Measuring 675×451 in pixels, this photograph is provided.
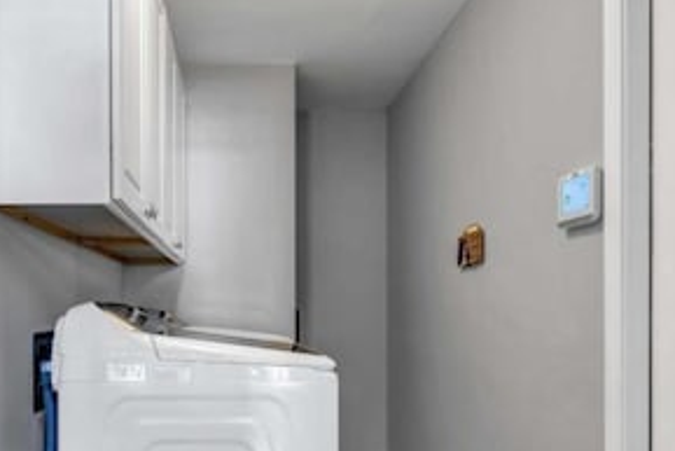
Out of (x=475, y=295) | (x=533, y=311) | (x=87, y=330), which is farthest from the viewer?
(x=475, y=295)

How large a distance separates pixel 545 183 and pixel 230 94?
189cm

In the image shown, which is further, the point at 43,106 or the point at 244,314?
the point at 244,314

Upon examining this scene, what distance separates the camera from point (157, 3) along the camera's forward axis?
2.33 metres

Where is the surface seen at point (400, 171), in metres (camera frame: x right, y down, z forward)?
(0.36, -0.30, 4.21)

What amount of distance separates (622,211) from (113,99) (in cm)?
129

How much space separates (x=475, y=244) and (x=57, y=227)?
1682mm

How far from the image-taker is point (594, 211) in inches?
75.7

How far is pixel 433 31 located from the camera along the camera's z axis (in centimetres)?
340

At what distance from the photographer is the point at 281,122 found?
363 centimetres

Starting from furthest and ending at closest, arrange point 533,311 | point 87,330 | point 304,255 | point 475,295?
point 304,255, point 475,295, point 533,311, point 87,330

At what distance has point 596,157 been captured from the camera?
1976 mm

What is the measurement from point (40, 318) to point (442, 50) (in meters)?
2.36

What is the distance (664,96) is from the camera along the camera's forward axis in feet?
5.98

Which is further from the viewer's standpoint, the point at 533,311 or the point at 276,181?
the point at 276,181

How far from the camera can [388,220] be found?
14.7ft

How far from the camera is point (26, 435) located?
1700mm

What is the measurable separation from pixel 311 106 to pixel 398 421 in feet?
6.79

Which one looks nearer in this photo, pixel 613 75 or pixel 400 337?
pixel 613 75

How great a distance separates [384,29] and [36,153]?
221 centimetres

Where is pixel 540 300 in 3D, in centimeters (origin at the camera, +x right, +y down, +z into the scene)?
(65, 26, 227)

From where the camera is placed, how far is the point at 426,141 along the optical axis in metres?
3.69

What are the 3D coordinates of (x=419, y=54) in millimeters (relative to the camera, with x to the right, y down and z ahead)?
(394, -849, 3680)
